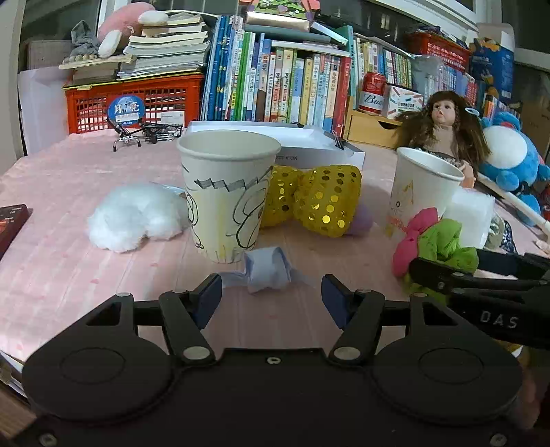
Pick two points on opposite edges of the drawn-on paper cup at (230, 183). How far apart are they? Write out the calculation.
True size ≈ 10.8 cm
Opposite edges: (228, 130), (235, 261)
Size in the image = √((235 - 228)² + (261 - 130)²) = 131 px
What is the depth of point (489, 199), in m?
0.22
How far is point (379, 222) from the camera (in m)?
0.28
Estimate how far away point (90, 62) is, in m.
0.40
